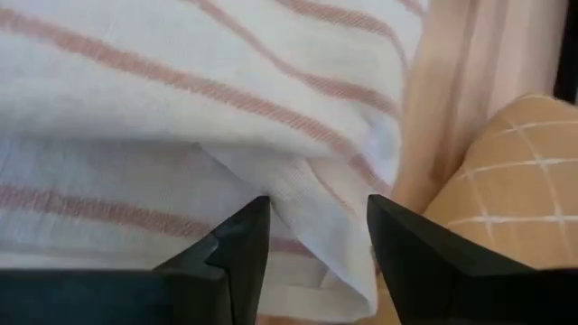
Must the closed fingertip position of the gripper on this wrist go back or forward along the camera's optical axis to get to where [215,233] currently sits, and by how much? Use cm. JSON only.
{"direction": "back", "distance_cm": 3.6}

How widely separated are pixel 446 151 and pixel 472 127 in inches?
1.65

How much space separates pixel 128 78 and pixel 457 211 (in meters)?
0.16

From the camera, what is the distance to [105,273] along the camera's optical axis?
0.04 m

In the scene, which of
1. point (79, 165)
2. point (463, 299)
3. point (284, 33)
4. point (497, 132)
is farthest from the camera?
point (497, 132)

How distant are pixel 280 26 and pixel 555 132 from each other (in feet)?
0.55

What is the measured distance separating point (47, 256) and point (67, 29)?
6.5cm

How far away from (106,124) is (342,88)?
0.305ft

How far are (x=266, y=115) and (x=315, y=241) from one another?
5.5 centimetres

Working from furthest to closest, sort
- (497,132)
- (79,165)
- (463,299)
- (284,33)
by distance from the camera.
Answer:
(497,132) > (284,33) > (79,165) > (463,299)

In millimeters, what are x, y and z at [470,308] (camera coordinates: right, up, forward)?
(35, -28, 56)

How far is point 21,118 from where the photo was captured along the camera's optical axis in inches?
3.07

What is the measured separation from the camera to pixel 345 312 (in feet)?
0.45

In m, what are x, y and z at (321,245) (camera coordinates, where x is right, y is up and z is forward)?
(0.013, -0.034, 0.121)

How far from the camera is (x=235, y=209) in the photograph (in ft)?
0.37

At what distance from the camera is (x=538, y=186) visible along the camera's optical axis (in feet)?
0.49

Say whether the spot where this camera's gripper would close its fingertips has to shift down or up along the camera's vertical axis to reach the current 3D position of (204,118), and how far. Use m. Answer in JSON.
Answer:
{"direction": "up", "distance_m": 0.033}

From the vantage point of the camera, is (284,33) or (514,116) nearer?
(284,33)

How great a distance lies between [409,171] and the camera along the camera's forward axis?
179mm

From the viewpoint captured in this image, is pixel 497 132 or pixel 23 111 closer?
pixel 23 111

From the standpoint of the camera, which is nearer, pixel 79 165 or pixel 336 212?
pixel 79 165

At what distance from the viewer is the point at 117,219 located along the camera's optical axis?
0.306 feet

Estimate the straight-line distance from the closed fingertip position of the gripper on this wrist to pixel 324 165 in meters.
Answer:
0.02

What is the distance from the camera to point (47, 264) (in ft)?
0.27

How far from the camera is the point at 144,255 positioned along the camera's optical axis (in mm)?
97

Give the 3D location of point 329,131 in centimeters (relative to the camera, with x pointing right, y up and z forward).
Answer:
(1.7, 1.3, 12.0)

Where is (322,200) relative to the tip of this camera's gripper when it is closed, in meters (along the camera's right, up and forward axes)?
(0.003, 0.003, 0.011)
